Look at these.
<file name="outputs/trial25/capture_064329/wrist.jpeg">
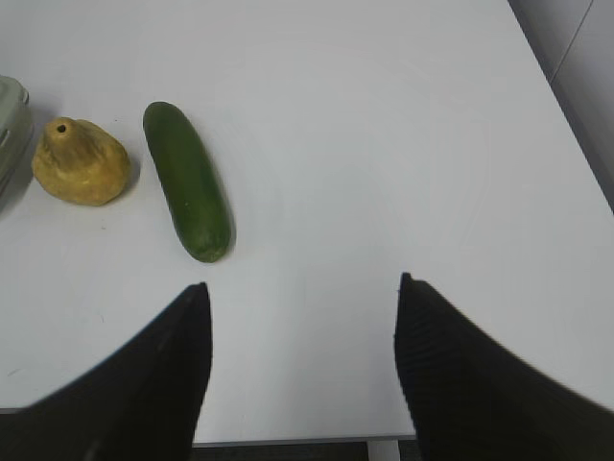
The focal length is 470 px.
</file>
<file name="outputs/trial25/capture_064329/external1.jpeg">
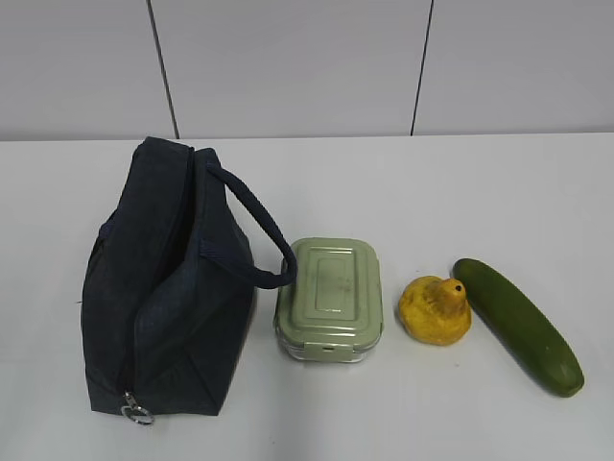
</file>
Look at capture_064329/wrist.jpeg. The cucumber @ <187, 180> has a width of 4.5cm.
